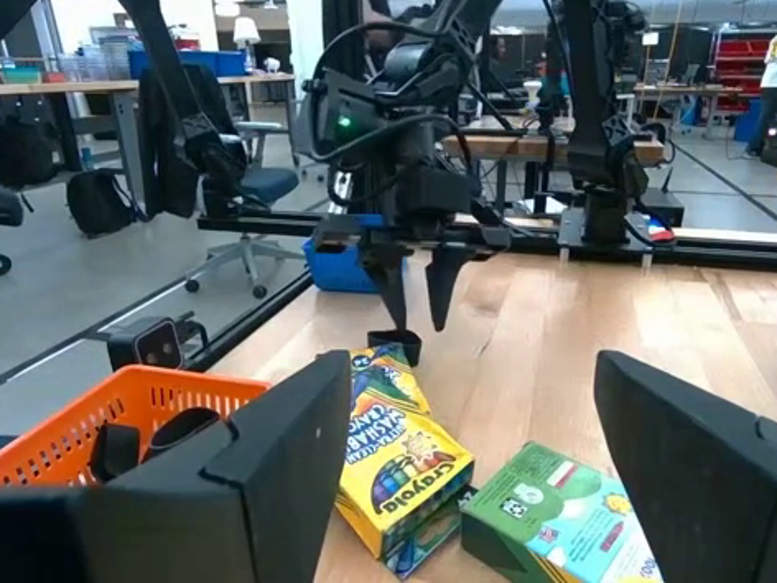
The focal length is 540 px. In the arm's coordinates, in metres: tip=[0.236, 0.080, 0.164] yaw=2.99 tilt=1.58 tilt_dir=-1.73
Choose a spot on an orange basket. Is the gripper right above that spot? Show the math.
Orange basket: at (142, 396)
Where the gripper would land: below the image
Offset right in the image ≈ -0.191 m
Offset up in the image ≈ 0.189 m
Image right, in the arm's axes = (cos(yaw), sin(yaw)) = (cos(2.99), sin(2.99)) = (-0.989, 0.151)
Image up, in the arm's axes = (-sin(yaw), cos(yaw)) = (-0.151, -0.989)
Move = offset right * image right + offset up * image up = -0.191 * (-0.989, 0.151) + 0.189 * (-0.151, -0.989) = (0.160, -0.216) m
Goal = tip + move = (0.236, 0.080) + (0.160, -0.216) = (0.396, -0.136) m
Distance to move = sqrt(0.160^2 + (-0.216)^2) = 0.269 m
Lined up (within 0.02 m)? 0.269 >= 0.02, so no
